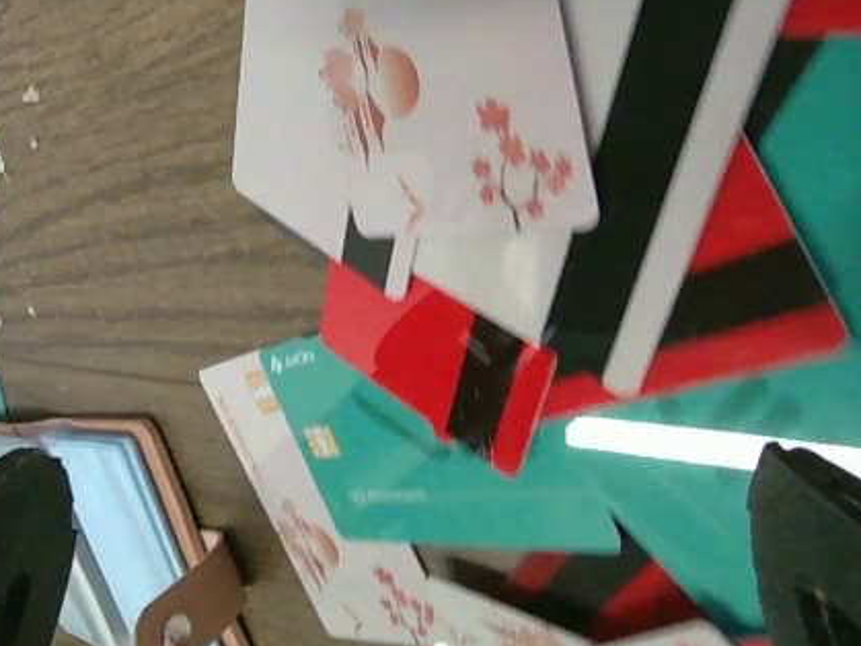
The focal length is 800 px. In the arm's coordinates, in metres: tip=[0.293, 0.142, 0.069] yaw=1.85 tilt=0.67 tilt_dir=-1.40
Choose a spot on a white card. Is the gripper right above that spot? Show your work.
White card: at (426, 31)
Where the gripper would land: (601, 327)
Offset right in the image ≈ -0.036 m
Offset up in the image ≈ 0.045 m
Image right, in the arm's axes = (cos(yaw), sin(yaw)) = (cos(1.85), sin(1.85)) = (-0.276, 0.961)
Image up, in the arm's axes = (-sin(yaw), cos(yaw)) = (-0.961, -0.276)
Move = offset right × image right + offset up × image up = -0.036 × (-0.276, 0.961) + 0.045 × (-0.961, -0.276) = (-0.033, -0.047) m
Goal = tip + move = (0.293, 0.142) + (-0.033, -0.047) = (0.260, 0.095) m
Length of the move = √((-0.033)² + (-0.047)²) = 0.057 m
Lined up (within 0.02 m)? 0.057 ≥ 0.02, so no
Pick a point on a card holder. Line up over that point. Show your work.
Card holder: at (161, 616)
Where the gripper would land: (601, 327)
Offset right in the image ≈ -0.105 m
Offset up in the image ≈ -0.117 m
Image right, in the arm's axes = (cos(yaw), sin(yaw)) = (cos(1.85), sin(1.85)) = (-0.276, 0.961)
Image up, in the arm's axes = (-sin(yaw), cos(yaw)) = (-0.961, -0.276)
Move = offset right × image right + offset up × image up = -0.105 × (-0.276, 0.961) + (-0.117) × (-0.961, -0.276) = (0.141, -0.069) m
Goal = tip + move = (0.293, 0.142) + (0.141, -0.069) = (0.434, 0.073) m
Length of the move = √(0.141² + (-0.069)²) = 0.157 m
Lined up to begin with (within 0.02 m)? 0.157 ≥ 0.02, so no
